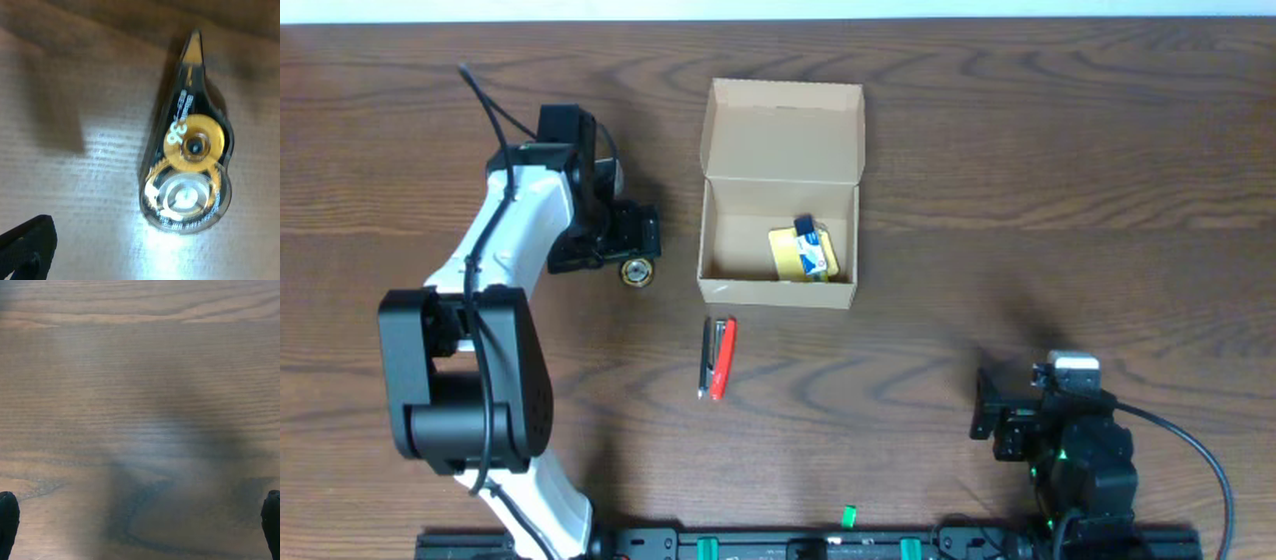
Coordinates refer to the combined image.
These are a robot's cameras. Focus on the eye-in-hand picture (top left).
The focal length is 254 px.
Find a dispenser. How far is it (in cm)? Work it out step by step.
Pixel: (186, 168)
Endpoints: (183, 233), (192, 32)
Span in the image = √((192 - 183)² + (233 - 32)²) = 201 px
Real span ≈ 9.9 cm
Depth = focal length · real span / span in the image = 254 · 9.9 / 201 = 12.5 cm
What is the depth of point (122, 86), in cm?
11.5
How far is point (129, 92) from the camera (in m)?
0.12
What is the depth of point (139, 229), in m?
0.15
